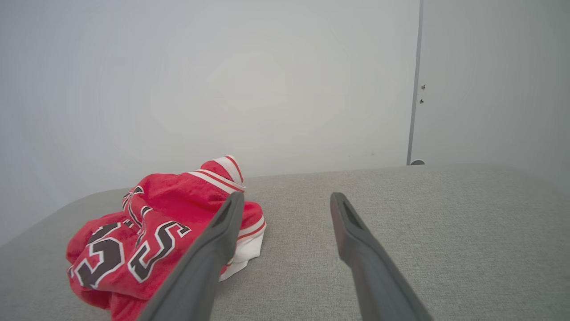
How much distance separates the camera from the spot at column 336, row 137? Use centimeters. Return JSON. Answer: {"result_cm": 61.7}
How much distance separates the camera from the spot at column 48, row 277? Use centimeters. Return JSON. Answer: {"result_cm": 29.9}
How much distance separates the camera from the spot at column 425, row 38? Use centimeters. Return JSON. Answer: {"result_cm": 50.6}
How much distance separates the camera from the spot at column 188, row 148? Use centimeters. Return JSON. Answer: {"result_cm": 69.0}
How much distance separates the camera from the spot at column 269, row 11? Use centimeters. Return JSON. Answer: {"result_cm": 50.9}
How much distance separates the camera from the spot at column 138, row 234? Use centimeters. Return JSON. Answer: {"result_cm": 20.8}
